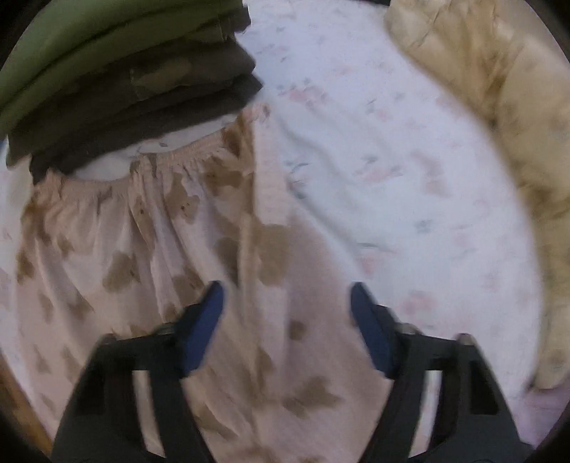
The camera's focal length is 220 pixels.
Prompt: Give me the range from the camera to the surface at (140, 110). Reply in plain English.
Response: The range from the camera to the surface at (140, 110) is 14.7 cm.

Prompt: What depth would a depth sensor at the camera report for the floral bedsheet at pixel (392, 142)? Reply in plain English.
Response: The camera's distance to the floral bedsheet at pixel (392, 142) comes out to 21.4 cm.

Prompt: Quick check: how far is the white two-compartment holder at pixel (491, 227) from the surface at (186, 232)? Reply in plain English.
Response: I don't see a white two-compartment holder.

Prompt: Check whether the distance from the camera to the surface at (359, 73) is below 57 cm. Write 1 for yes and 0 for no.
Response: 1

